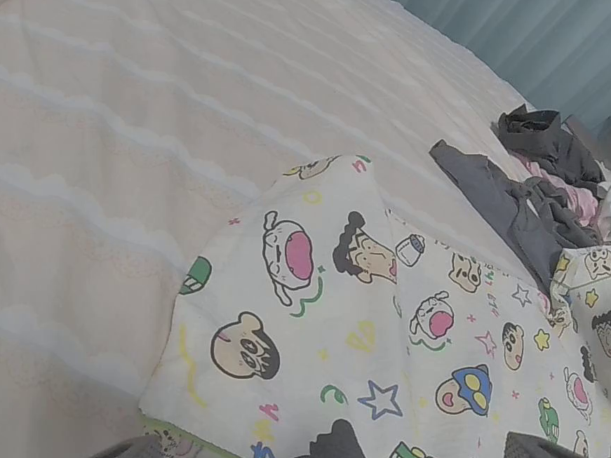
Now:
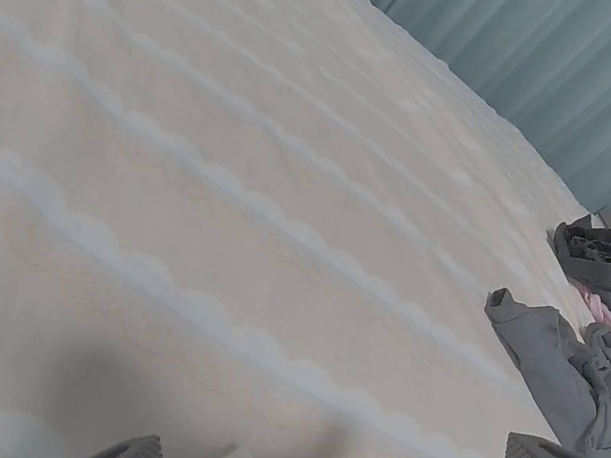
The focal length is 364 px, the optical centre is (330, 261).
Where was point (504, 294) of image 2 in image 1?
[441, 143]
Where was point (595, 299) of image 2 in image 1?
[534, 165]
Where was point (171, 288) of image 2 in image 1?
[252, 122]
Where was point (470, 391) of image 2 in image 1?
[419, 185]
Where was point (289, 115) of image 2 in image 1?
[286, 49]
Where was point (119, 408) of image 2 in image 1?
[243, 160]
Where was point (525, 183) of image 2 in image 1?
[472, 89]
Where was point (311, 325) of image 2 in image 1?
[320, 141]
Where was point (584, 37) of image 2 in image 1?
out of view
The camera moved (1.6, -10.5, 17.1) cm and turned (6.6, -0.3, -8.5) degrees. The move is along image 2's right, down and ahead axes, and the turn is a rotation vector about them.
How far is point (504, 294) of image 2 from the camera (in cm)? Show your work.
Match in image 1: (441, 143)
Lens distortion: too large to triangulate
Depth: about 28.7 cm
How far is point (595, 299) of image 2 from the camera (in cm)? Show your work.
Match in image 1: (534, 165)
Lens distortion: too large to triangulate
Depth: about 46.5 cm
